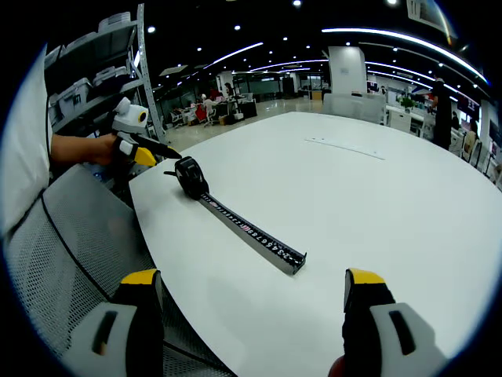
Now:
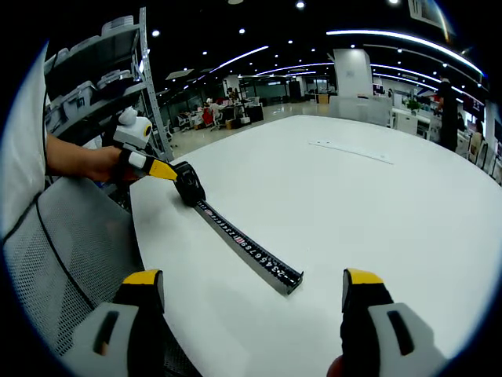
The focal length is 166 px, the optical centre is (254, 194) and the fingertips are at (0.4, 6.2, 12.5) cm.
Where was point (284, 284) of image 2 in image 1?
[289, 265]
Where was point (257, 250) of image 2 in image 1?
[263, 237]
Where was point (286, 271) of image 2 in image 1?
[290, 253]
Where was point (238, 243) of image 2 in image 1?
[244, 230]
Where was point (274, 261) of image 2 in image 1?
[279, 245]
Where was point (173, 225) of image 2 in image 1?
[178, 218]
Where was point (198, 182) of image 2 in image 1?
[201, 176]
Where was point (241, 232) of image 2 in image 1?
[246, 221]
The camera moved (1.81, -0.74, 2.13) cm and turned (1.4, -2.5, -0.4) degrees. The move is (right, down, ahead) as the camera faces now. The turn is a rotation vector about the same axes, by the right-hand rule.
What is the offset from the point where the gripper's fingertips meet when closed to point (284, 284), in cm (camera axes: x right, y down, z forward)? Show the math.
Same point in image 1: (289, 265)
Lens distortion: noticeable, but triangulation still works here
With the camera's turn undone = (289, 265) rotated by (-1.4, 2.5, 0.4) degrees = (297, 271)
Disparity in x = 297 - 284 = 13 px
Pixels from centre = 297 - 254 = 43 px
Depth = (focal length · move right - pixels from centre · move ahead) / disparity = (166 · 1.81 - 43 · 2.13) / 13 = (300.46 - 91.59) / 13 = 208.87 / 13 = 16.1 cm
Right of the camera ≈ 3.3 cm
Down from the camera ≈ 10.0 cm
Offset = (right, down, depth) - fingertips = (3.3, 10.0, 16.1) - (0.4, 6.2, 12.5) = (2.9, 3.8, 3.6) cm
If I closed now, would that point be between the fingertips? no
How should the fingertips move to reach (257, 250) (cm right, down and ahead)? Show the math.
Same point in image 1: (263, 237)
Lens distortion: small
With the camera's turn undone = (263, 237) rotated by (-1.4, 2.5, 0.4) degrees = (270, 242)
Disparity in x = 270 - 257 = 13 px
Pixels from centre = 270 - 254 = 16 px
Depth = (focal length · move right - pixels from centre · move ahead) / disparity = (166 · 1.81 - 16 · 2.13) / 13 = (300.46 - 34.08) / 13 = 266.38 / 13 = 20.5 cm
Right of the camera ≈ 0.5 cm
Down from the camera ≈ 7.3 cm
Offset = (right, down, depth) - fingertips = (0.5, 7.3, 20.5) - (0.4, 6.2, 12.5) = (0.1, 1.1, 8.0) cm
If I closed now, would that point be between the fingertips? no
